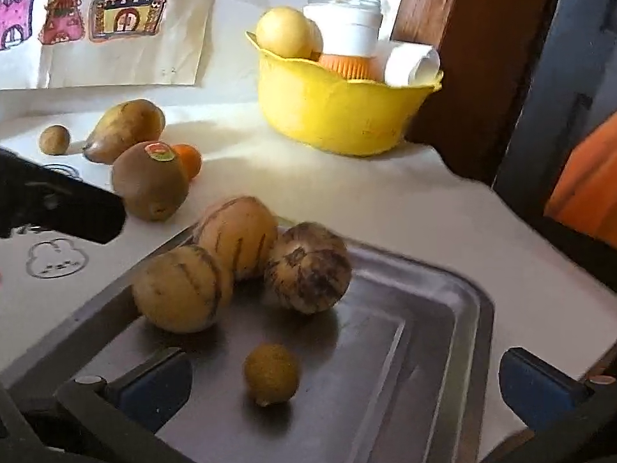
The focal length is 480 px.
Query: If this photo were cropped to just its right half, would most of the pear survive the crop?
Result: no
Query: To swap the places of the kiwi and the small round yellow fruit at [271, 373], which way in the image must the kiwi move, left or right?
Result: right
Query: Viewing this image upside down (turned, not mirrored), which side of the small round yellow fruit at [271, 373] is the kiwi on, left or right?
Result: right
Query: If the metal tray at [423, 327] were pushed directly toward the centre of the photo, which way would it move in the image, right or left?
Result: left
